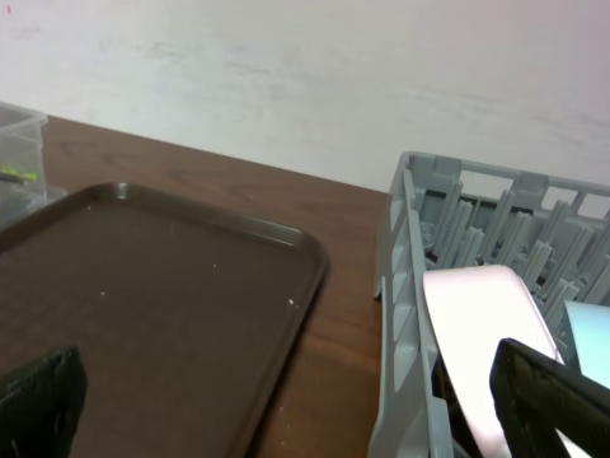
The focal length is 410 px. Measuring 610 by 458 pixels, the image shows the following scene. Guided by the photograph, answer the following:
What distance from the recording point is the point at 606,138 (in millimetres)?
516

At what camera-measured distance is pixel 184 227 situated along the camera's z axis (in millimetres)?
450

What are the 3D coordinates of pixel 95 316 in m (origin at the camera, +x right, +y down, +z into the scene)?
(-0.166, 0.069, 0.317)

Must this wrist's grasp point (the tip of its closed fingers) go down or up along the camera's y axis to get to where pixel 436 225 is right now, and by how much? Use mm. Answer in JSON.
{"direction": "up", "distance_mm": 38}

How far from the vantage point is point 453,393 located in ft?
0.634

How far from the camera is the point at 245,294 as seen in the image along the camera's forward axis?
0.368 meters

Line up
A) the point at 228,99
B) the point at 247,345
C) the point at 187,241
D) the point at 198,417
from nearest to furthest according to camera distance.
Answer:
the point at 198,417 → the point at 247,345 → the point at 187,241 → the point at 228,99

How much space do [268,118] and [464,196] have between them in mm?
292

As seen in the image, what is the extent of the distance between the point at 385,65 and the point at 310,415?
17.07 inches

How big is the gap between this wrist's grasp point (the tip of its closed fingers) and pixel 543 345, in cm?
16.3

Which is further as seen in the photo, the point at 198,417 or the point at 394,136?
the point at 394,136

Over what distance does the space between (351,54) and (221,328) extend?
0.393 m

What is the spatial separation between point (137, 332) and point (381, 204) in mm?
373

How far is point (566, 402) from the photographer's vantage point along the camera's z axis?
0.236ft

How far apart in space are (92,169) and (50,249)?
19.3 centimetres

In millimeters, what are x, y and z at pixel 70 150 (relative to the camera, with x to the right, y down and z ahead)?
(-346, -115, 584)

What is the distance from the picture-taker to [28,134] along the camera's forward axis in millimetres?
390

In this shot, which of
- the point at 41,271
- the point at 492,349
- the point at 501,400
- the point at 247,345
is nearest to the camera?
the point at 501,400

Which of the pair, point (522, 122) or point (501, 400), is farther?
point (522, 122)

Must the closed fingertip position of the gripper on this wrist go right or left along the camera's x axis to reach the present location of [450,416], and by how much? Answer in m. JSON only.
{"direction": "right", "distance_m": 0.071}

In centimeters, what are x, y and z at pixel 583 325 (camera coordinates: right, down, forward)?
(13.7, 4.7, 21.0)

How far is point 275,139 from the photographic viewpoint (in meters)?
0.615

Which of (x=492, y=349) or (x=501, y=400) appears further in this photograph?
(x=492, y=349)

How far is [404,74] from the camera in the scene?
53.4 centimetres

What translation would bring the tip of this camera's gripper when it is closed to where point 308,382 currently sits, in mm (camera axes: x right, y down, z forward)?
(8, 77, 205)

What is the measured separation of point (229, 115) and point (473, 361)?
1.688ft

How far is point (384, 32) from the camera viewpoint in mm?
518
